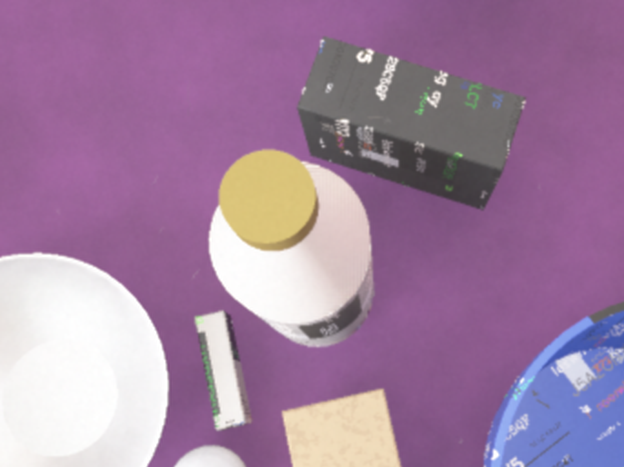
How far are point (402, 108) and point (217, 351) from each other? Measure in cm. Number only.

15.7

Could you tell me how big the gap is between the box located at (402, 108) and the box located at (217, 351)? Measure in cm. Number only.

10.1

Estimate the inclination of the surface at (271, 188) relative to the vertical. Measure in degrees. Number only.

90

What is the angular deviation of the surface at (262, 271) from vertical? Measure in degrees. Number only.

25

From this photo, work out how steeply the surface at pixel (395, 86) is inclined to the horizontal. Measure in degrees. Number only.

0

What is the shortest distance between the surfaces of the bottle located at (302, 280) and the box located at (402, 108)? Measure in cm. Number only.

4.2

